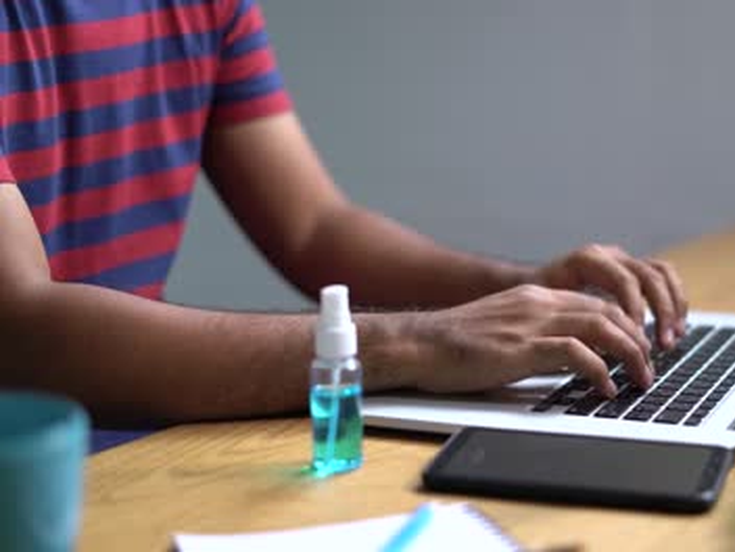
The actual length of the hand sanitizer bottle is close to 0.1 m.
